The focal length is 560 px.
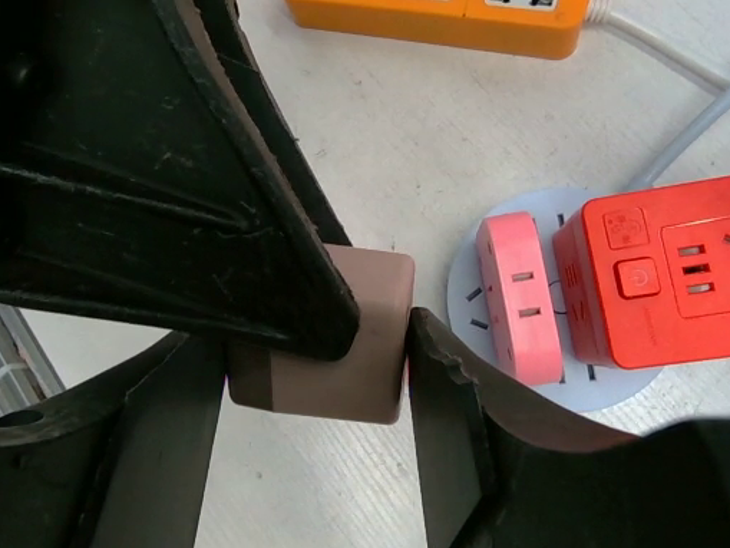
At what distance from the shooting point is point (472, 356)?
109 millimetres

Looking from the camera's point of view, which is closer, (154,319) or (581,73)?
(154,319)

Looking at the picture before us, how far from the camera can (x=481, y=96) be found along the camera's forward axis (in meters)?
0.297

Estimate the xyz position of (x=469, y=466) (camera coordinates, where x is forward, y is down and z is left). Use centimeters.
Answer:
(8.1, 2.7, -1.5)

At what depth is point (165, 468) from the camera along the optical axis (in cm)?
9.8

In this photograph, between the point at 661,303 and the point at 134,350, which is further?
the point at 134,350

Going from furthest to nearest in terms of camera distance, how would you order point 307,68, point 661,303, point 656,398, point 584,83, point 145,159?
point 307,68, point 584,83, point 656,398, point 661,303, point 145,159

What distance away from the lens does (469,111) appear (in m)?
0.298

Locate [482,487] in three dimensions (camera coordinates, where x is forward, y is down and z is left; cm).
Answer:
(7.3, 2.7, -1.5)

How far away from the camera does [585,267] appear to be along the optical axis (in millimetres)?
203

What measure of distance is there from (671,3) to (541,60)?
69 millimetres

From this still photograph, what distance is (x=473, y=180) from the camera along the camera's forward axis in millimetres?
293

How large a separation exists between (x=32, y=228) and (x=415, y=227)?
8.45 inches

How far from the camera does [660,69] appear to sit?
282 millimetres

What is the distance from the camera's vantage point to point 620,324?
0.190 meters

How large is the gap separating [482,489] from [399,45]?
0.282 meters

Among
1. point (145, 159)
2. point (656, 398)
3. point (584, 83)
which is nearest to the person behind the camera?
point (145, 159)

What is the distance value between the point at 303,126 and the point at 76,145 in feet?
0.740

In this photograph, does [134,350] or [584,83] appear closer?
[584,83]

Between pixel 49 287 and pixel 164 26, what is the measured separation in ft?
0.166

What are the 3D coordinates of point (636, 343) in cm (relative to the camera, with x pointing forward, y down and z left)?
(18.8, 2.3, -8.9)

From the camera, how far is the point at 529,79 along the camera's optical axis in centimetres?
29.4

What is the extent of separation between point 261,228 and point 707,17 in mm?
283
